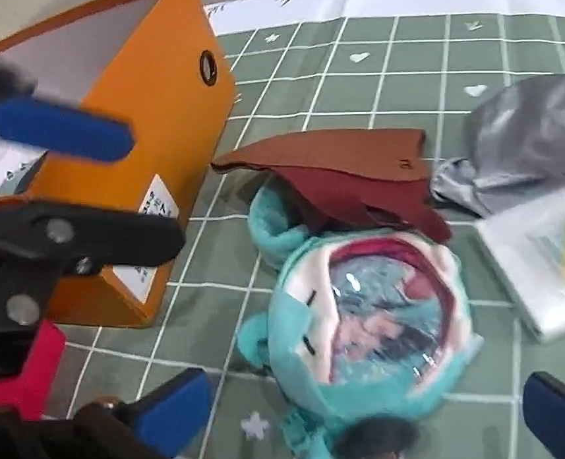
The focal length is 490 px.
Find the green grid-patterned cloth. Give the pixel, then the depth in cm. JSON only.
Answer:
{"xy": [509, 374], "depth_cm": 19.0}

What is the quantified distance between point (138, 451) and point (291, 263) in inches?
6.14

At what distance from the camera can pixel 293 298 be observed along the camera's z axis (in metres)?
0.21

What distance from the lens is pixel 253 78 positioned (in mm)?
395

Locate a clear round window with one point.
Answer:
[370,328]

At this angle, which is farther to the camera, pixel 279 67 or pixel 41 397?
pixel 279 67

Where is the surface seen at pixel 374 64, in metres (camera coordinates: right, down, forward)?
(0.067, -0.128, 0.361)

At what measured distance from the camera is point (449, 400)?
0.19 meters

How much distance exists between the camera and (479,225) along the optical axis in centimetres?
22.5

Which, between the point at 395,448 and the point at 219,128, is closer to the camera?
the point at 395,448

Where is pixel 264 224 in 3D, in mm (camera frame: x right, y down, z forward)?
(-9, -3, 251)

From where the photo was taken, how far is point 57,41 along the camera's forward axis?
14.19 inches

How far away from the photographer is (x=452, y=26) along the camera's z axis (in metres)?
0.37

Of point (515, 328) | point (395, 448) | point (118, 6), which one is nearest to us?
point (395, 448)

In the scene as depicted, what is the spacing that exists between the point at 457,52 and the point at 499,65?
0.04 meters

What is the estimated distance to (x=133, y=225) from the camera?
134mm

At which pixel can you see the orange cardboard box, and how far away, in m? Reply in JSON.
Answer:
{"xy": [165, 93], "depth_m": 0.281}

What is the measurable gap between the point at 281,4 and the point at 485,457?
0.46 metres

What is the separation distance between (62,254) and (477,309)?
7.06 inches

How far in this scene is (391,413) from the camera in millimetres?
172
